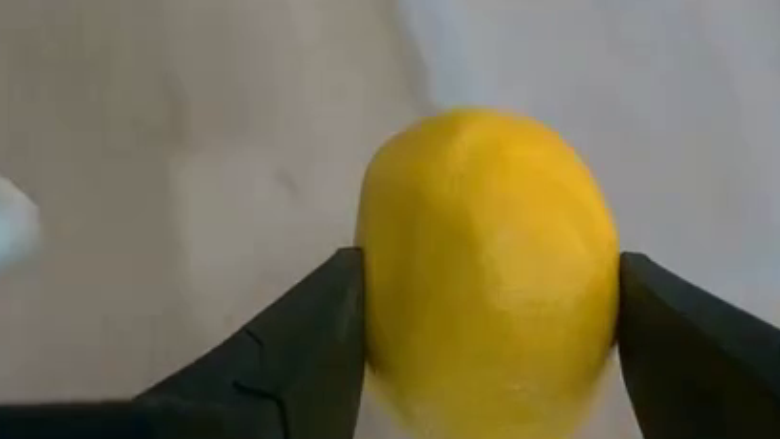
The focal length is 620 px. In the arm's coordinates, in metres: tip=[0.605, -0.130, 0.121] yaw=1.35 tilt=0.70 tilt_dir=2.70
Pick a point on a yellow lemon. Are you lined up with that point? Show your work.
Yellow lemon: at (489, 285)
Where the gripper would land if lowered vertically: (501, 279)
Gap right in the picture: about -0.006 m
Gap up in the picture: about -0.003 m
Picture right, in the arm's axes = (cos(yaw), sin(yaw)) = (cos(1.35), sin(1.35)) = (0.219, 0.976)
Picture up, in the arm's axes = (-sin(yaw), cos(yaw)) = (-0.976, 0.219)
Move = gap right * picture right + gap up * picture up = -0.006 * (0.219, 0.976) + (-0.003) * (-0.976, 0.219) = (0.002, -0.007) m
Goal = tip + move = (0.605, -0.130) + (0.002, -0.007) = (0.607, -0.137) m
Distance to move = sqrt(0.002^2 + (-0.007)^2) = 0.007 m
Lined up (within 0.02 m)? 0.007 < 0.02, so yes
